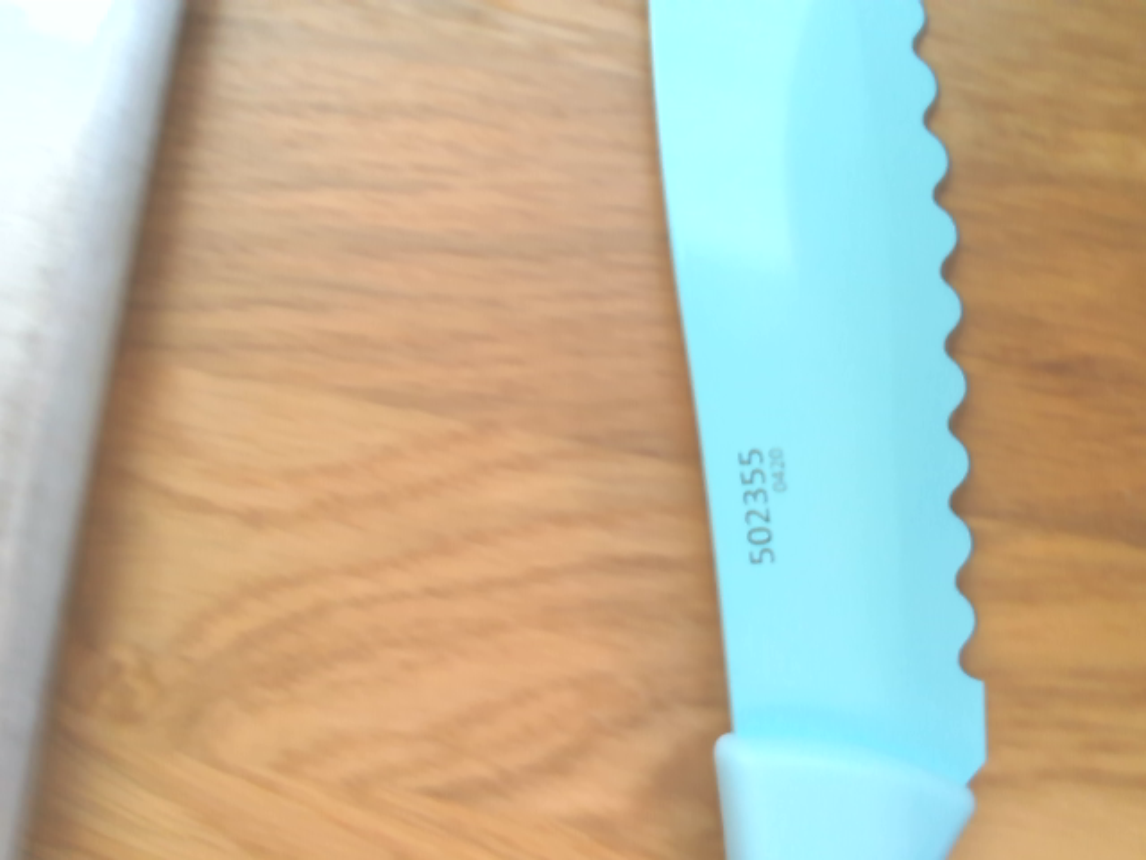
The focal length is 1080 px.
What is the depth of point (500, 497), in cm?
15.2
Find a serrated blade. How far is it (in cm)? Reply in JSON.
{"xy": [808, 361], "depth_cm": 14.7}
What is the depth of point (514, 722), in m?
0.152
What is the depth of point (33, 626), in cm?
14.5
